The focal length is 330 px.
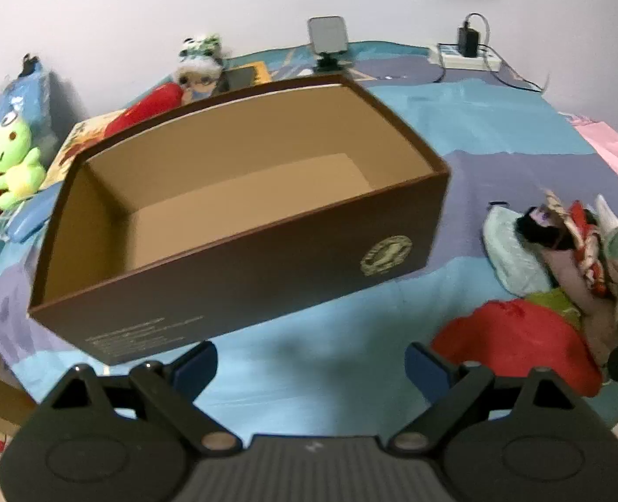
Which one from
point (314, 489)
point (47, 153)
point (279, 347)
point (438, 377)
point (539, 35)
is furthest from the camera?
point (539, 35)

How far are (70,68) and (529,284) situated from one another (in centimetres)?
96.9

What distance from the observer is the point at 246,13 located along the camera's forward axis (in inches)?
22.22

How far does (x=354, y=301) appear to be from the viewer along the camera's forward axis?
0.255 m

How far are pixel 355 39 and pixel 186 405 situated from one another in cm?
78.7

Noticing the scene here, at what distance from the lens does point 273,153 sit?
1.258ft

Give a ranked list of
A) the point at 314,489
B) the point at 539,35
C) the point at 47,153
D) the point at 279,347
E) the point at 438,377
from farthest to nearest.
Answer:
1. the point at 539,35
2. the point at 47,153
3. the point at 279,347
4. the point at 438,377
5. the point at 314,489

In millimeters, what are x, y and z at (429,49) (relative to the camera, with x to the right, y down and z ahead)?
(287, -494, 644)

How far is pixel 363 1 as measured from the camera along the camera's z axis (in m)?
0.563

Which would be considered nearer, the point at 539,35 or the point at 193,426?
the point at 193,426

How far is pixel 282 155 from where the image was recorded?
38.6 cm

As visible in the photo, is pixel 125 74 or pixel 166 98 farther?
pixel 125 74

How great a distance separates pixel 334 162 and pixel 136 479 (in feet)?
1.242

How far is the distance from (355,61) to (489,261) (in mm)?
613

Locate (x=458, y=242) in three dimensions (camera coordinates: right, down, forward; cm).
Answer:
(13.9, -0.9, 28.3)

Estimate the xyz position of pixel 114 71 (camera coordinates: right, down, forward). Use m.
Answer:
(-0.466, -0.438, 0.594)

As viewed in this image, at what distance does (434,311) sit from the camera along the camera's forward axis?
24.0cm

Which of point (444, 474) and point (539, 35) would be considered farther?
point (539, 35)

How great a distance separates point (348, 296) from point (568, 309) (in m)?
0.192

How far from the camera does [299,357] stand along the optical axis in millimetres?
227

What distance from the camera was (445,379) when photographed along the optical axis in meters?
0.094

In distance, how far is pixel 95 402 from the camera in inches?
2.36

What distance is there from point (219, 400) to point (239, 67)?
0.701 metres
